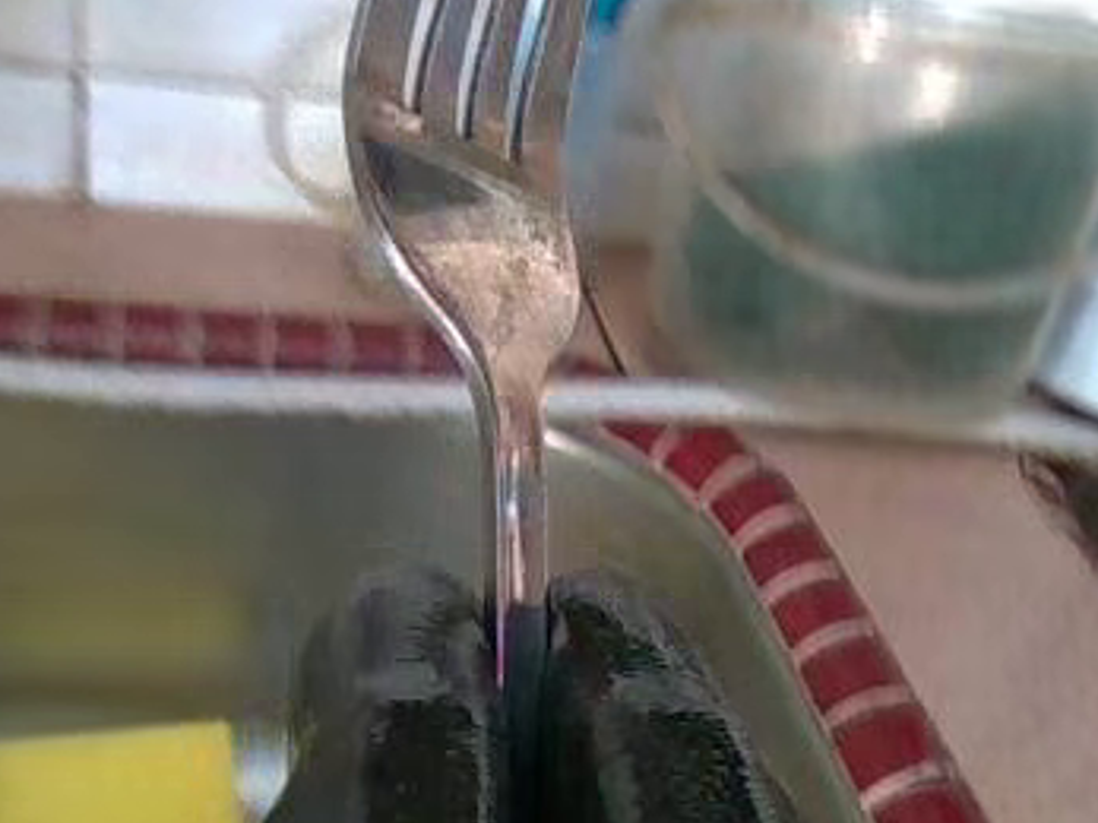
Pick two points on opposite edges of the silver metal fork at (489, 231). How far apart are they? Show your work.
Actual size ≈ 1.9 cm
Endpoints: (364, 220), (572, 239)
Size in the image = sqrt((572 - 364)^2 + (239 - 220)^2) = 209 px
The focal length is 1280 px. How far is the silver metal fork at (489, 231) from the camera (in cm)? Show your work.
Distance from the camera = focal length * actual size / size in the image = 1280 * 1.9 / 209 = 11.6 cm
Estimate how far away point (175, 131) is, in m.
0.367
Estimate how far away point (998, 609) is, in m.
0.272
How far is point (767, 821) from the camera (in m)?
0.066
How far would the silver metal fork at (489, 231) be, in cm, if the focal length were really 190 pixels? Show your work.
Distance from the camera = focal length * actual size / size in the image = 190 * 1.9 / 209 = 1.7 cm
